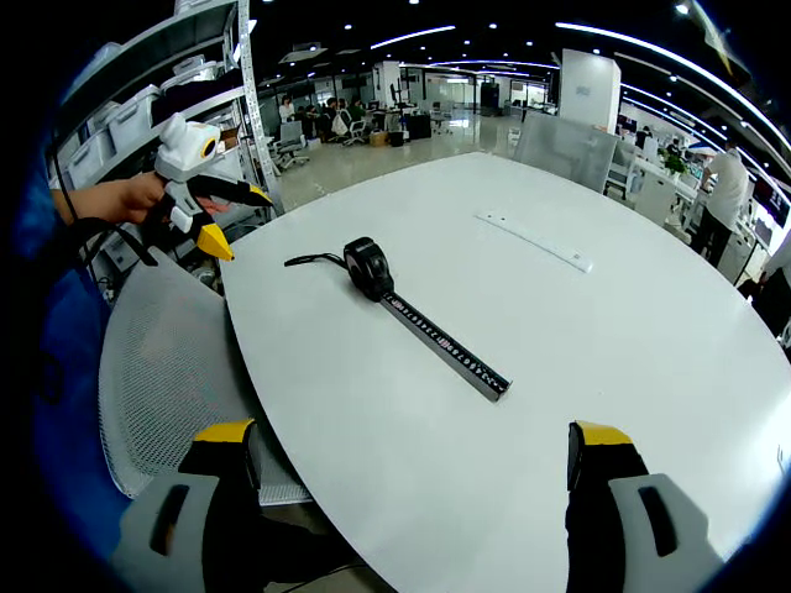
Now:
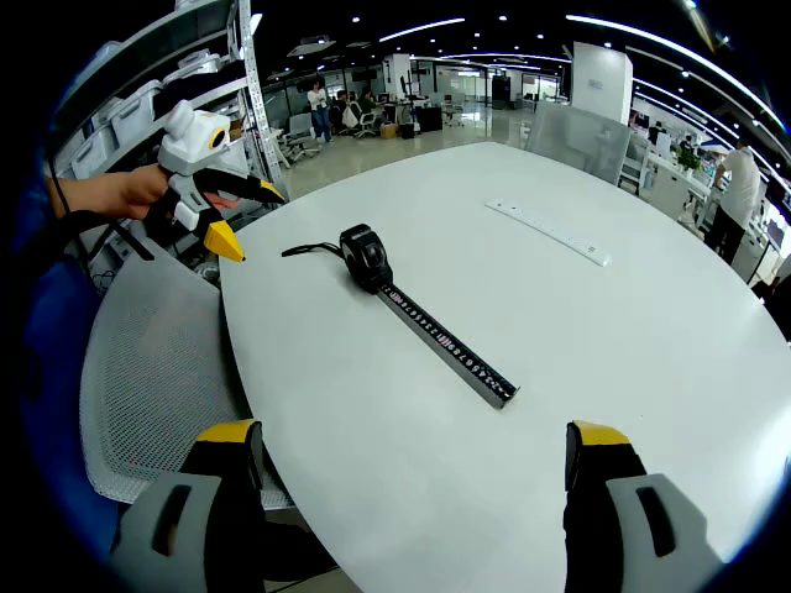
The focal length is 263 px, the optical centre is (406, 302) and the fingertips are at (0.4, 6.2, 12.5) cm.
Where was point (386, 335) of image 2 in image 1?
[388, 339]
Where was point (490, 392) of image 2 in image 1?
[486, 387]
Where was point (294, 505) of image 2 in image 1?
[312, 498]
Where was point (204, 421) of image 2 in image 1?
[214, 421]
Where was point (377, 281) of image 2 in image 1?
[380, 289]
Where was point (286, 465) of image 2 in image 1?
[302, 461]
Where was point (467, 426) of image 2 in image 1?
[467, 419]
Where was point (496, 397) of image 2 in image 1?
[492, 391]
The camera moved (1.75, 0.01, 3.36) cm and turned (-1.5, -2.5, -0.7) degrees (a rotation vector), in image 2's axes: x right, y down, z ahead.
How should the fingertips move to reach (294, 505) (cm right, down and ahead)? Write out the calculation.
Same point in image 1: (312, 498)
Lens distortion: too large to triangulate
Estimated depth ≈ 19.5 cm
Right of the camera ≈ -11.7 cm
Down from the camera ≈ 21.3 cm
Offset = (right, down, depth) − fingertips = (-11.7, 21.3, 19.5) − (0.4, 6.2, 12.5) = (-12.1, 15.1, 7.0) cm
If I closed now, would that point be between the fingertips? no
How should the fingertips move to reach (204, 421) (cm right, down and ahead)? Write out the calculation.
Same point in image 1: (214, 421)
Lens distortion: too large to triangulate
Estimated depth ≈ 21.1 cm
Right of the camera ≈ -23.1 cm
Down from the camera ≈ 13.6 cm
Offset = (right, down, depth) − fingertips = (-23.1, 13.6, 21.1) − (0.4, 6.2, 12.5) = (-23.5, 7.4, 8.6) cm
If I closed now, would that point be between the fingertips? no
